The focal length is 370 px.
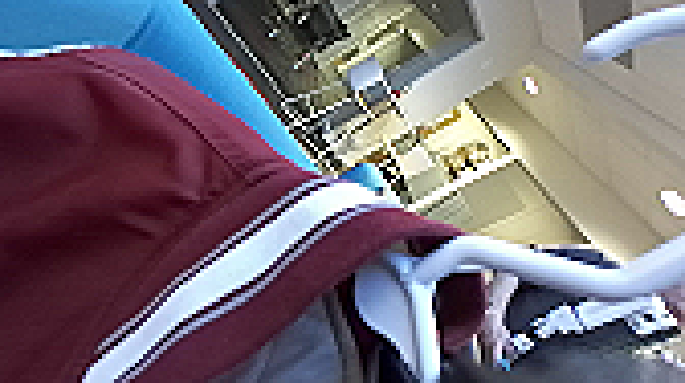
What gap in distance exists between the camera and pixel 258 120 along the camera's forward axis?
803 mm
